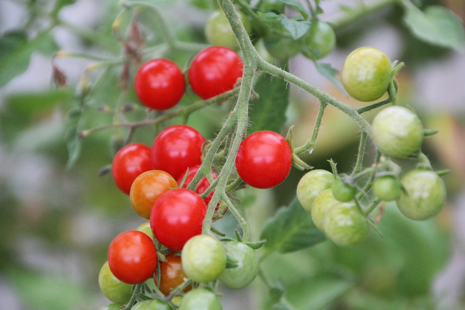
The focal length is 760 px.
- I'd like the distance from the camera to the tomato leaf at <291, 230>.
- 41.9 cm
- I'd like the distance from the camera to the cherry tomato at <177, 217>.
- 29.8 cm
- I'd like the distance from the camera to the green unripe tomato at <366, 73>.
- 31.4 cm
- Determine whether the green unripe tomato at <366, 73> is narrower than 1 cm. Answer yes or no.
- no
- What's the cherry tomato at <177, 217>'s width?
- 2.4 cm
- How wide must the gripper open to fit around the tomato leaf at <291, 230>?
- 2.4 cm
